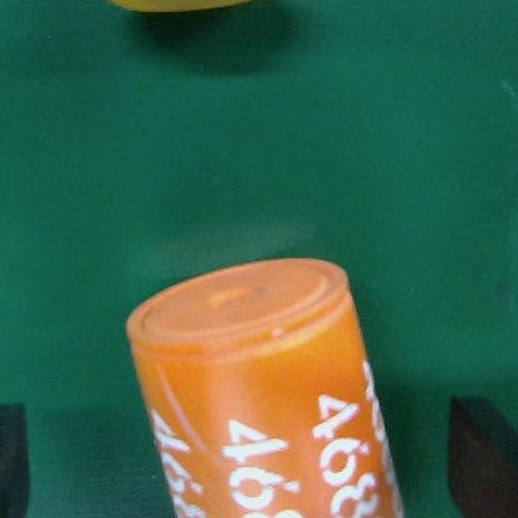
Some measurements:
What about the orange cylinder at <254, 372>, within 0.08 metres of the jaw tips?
Yes.
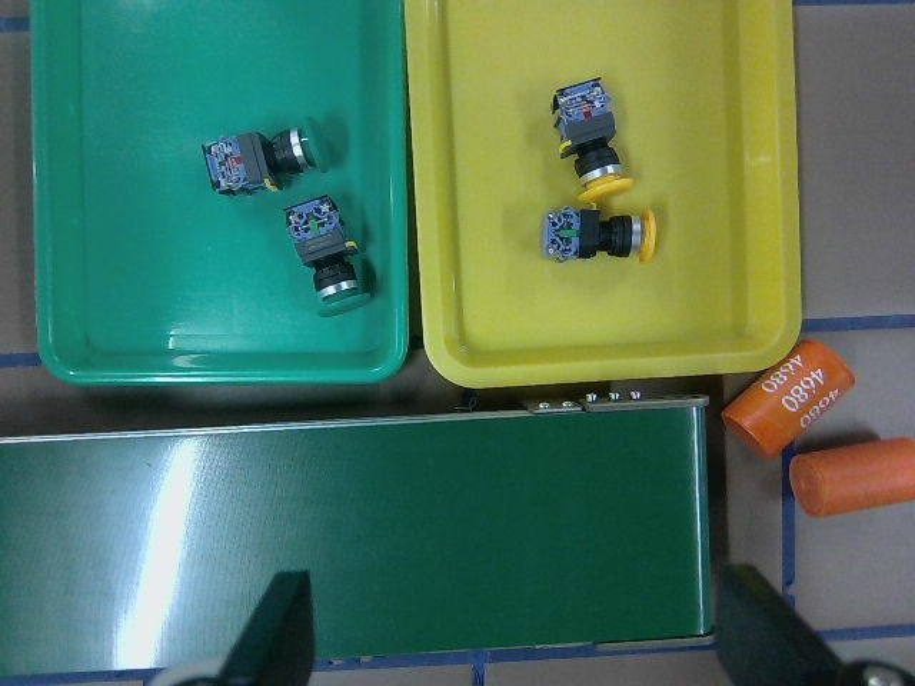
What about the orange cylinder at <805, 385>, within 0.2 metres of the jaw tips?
No.
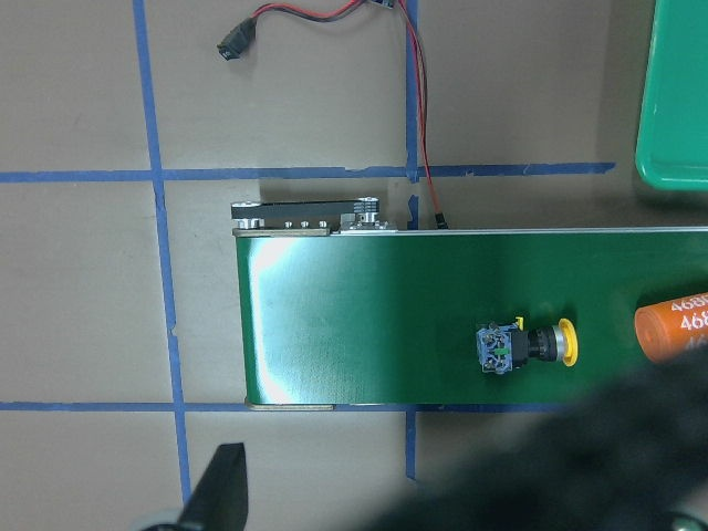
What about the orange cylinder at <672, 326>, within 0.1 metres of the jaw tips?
No.
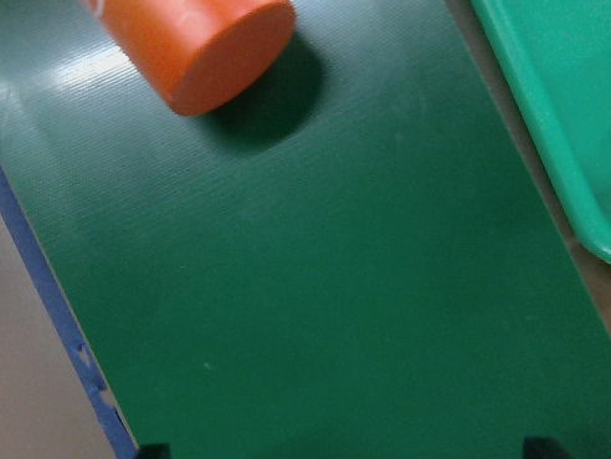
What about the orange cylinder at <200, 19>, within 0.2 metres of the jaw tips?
Yes.
